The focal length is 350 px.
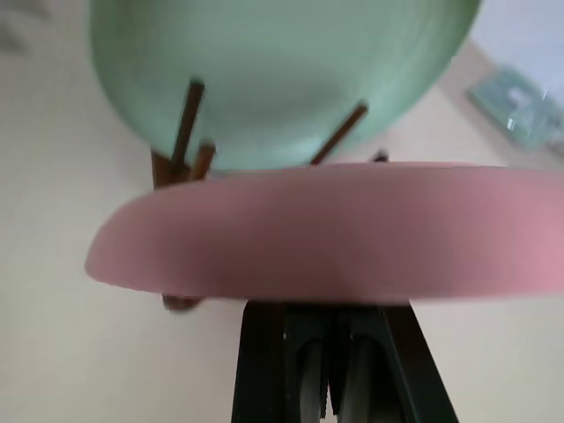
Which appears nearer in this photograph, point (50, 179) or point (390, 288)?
point (390, 288)

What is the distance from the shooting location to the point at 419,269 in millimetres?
63

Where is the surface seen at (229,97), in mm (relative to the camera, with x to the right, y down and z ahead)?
(-29, -70, 213)

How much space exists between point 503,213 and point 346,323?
0.04 m

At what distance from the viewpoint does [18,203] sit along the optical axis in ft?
0.67

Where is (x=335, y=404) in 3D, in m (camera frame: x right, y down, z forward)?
(0.012, 0.041, 0.074)

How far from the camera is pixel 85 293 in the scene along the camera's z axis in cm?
19.5

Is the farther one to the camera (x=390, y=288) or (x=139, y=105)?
(x=139, y=105)

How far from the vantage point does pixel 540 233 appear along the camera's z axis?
6.5 cm

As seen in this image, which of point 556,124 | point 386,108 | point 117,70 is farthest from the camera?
point 556,124

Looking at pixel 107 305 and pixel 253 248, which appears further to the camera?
pixel 107 305

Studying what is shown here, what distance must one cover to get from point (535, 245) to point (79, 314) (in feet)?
0.68

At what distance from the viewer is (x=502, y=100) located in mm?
459

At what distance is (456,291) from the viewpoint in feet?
0.20

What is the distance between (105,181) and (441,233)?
220mm

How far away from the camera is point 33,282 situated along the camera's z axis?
0.618ft

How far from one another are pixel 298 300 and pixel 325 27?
177mm

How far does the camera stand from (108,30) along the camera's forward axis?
0.15 meters

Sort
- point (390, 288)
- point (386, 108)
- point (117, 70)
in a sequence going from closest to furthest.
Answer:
point (390, 288)
point (117, 70)
point (386, 108)

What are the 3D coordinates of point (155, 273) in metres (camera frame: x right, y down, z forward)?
(-0.027, 0.014, 0.078)

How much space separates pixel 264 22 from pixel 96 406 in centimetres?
21.7

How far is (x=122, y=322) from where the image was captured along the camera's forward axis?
19.6 centimetres

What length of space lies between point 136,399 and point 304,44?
21.7 cm
